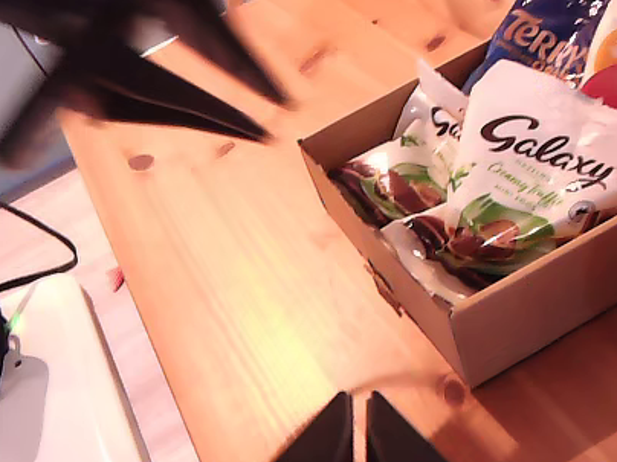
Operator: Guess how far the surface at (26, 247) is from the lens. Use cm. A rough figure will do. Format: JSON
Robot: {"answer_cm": 175}
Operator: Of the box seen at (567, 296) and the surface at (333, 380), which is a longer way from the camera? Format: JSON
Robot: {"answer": "surface at (333, 380)"}
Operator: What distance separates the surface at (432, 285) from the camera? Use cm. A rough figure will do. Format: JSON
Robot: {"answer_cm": 39}
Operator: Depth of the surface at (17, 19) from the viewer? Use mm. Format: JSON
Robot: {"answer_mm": 297}
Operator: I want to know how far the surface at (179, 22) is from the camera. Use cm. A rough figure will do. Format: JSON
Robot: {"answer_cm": 32}
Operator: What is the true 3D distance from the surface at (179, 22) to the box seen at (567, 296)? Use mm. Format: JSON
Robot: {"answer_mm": 231}
